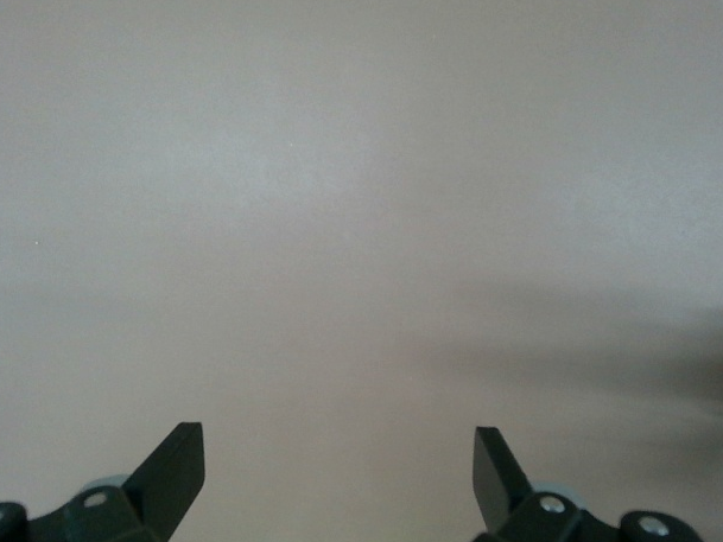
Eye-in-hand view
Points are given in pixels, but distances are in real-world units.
Going straight from the spot at (148, 317) to the spot at (162, 349) covers 48 mm.
Straight-line distance, the spot at (143, 407) to the spot at (500, 195): 574 mm.
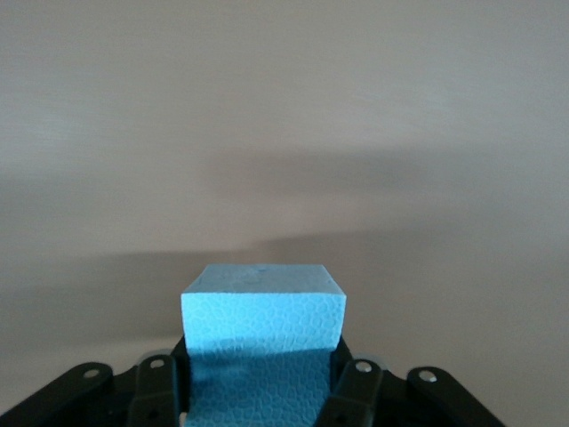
Going straight from the spot at (434, 268) to the spot at (212, 386) covers 204 mm.
Straight-line distance, the spot at (25, 82) to the spot at (71, 410): 186 mm.
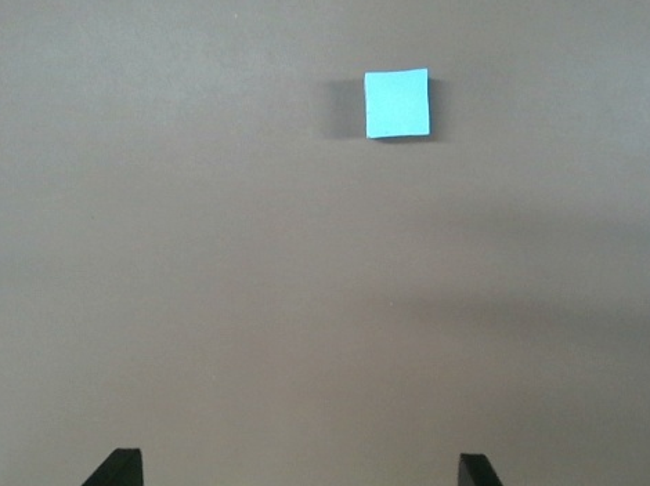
Going straight from the spot at (534, 280) to the spot at (436, 104) covers 223 mm.
Straight-line distance, the spot at (215, 227) to the spot at (216, 163): 70 mm.
